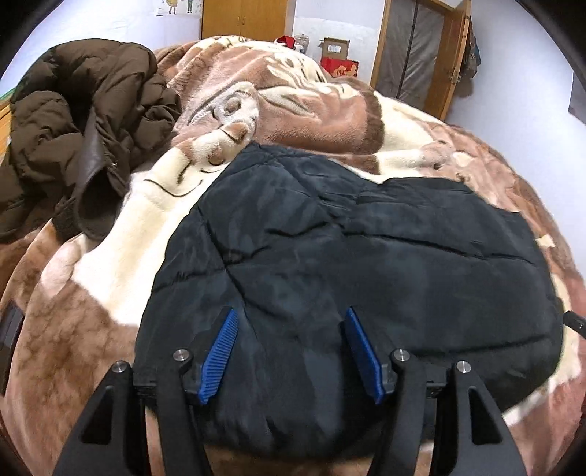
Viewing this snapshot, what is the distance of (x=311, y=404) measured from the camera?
84mm

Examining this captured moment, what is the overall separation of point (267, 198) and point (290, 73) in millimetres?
418

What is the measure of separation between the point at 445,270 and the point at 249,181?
0.517 ft

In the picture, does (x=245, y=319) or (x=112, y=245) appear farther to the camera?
(x=112, y=245)

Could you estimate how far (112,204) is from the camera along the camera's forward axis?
0.808 feet

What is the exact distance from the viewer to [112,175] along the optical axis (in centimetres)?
22.7

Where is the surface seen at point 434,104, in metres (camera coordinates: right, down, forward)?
(1.540, -1.557, 1.628)

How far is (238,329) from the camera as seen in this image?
0.110 m

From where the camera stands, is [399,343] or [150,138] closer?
[399,343]

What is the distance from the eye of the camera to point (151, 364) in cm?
9.5

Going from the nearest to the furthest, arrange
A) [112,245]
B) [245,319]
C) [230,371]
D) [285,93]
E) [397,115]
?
[230,371]
[245,319]
[112,245]
[285,93]
[397,115]

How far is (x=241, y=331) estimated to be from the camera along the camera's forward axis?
0.361 feet

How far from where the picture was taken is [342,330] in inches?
4.22

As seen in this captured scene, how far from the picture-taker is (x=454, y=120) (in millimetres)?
1679

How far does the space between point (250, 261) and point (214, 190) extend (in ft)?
0.263

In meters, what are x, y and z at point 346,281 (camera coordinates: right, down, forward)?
(0.032, 0.017, 0.123)

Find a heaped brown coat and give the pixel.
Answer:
(84, 121)

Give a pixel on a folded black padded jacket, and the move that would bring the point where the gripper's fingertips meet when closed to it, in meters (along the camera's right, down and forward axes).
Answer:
(366, 263), offset (0.045, -0.028, -0.005)

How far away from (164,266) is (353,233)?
131 millimetres
